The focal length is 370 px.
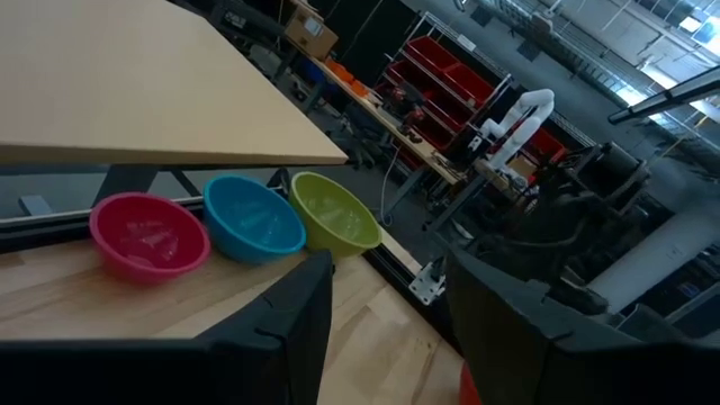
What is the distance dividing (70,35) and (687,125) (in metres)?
4.85

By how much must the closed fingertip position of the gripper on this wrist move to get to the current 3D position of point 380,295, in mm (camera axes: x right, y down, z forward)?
(23, 145, 555)

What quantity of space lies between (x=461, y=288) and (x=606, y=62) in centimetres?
440.0

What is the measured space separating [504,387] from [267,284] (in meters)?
0.46

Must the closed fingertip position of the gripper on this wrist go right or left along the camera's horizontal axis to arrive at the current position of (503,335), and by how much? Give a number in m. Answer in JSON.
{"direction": "right", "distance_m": 0.019}

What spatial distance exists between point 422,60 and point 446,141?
82.6cm

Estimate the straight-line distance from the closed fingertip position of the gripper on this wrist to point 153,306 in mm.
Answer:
360

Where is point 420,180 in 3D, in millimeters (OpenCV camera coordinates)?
(511, -221, 3233)

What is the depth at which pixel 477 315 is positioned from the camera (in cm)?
8.5

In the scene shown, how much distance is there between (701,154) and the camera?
3.71 metres

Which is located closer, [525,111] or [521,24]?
[525,111]

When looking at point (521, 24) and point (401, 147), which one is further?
point (521, 24)

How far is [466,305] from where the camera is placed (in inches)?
3.59

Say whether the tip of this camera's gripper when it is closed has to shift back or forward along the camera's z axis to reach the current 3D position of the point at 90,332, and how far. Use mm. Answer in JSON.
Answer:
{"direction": "forward", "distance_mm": 210}

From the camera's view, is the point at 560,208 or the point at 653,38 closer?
the point at 560,208

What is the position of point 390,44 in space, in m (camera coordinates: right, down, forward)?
(0.280, -1.589, 3.583)

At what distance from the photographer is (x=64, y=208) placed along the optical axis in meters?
1.27

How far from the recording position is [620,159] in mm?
462

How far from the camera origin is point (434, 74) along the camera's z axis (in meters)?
3.53

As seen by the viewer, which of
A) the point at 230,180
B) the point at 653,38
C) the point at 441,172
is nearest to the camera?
the point at 230,180

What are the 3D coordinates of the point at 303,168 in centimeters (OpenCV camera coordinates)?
(-14.0, -8.8, 86.3)

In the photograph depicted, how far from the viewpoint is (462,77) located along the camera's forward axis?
3.50m

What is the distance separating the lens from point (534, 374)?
0.208 feet

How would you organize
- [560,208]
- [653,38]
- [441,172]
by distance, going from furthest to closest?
[653,38] > [441,172] > [560,208]

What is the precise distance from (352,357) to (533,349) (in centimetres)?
47.4

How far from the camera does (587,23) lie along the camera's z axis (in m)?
3.25

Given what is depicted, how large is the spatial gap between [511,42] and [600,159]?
4.20m
